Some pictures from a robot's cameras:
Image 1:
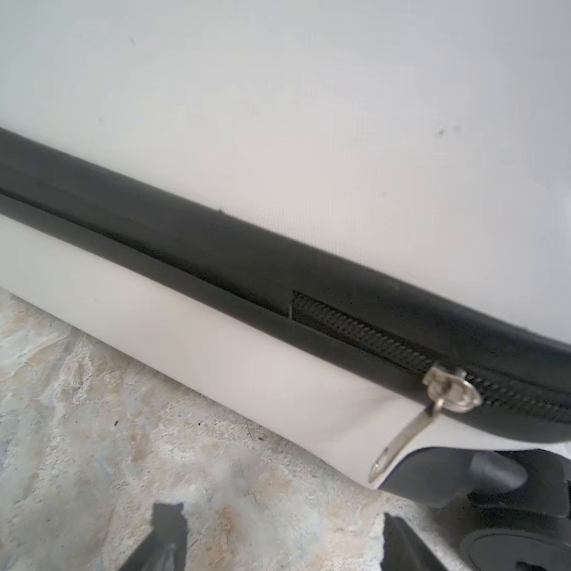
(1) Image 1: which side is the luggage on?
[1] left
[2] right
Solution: 2
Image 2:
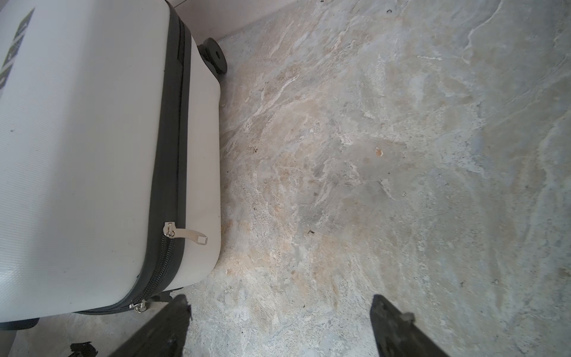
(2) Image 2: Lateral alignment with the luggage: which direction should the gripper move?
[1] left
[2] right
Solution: 1
